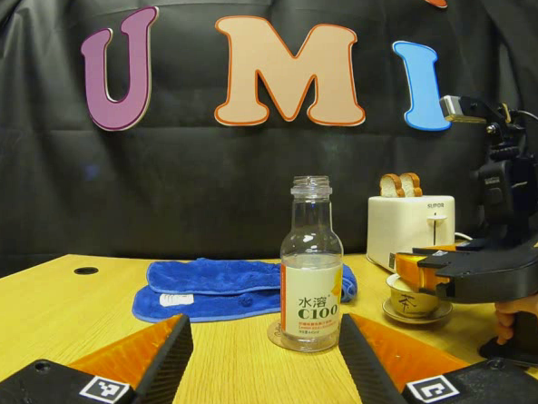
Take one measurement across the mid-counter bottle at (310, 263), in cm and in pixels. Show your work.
Actual span ≈ 6.5 cm
Edges: (281, 260), (344, 268)
Span in pixels = sqrt((344 - 281)^2 + (268 - 260)^2) = 64 px
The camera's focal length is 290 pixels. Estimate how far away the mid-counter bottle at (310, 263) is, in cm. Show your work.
Depth = focal length * actual span / span in pixels = 290 * 6.5 / 64 = 29.5 cm
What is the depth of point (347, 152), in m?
0.678
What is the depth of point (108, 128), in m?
0.628
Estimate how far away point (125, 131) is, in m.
0.632
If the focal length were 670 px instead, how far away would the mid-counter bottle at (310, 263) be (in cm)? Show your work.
Depth = focal length * actual span / span in pixels = 670 * 6.5 / 64 = 68.0 cm
